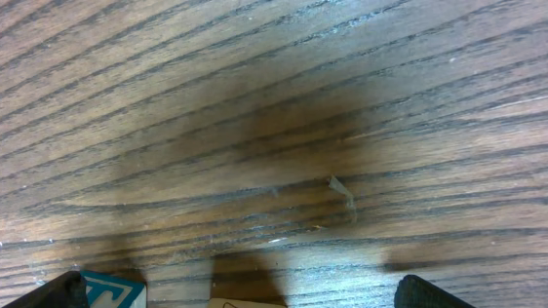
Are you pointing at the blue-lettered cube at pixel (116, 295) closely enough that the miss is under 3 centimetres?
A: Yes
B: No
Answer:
B
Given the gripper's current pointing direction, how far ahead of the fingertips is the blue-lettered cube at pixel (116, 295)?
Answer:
1.2 centimetres
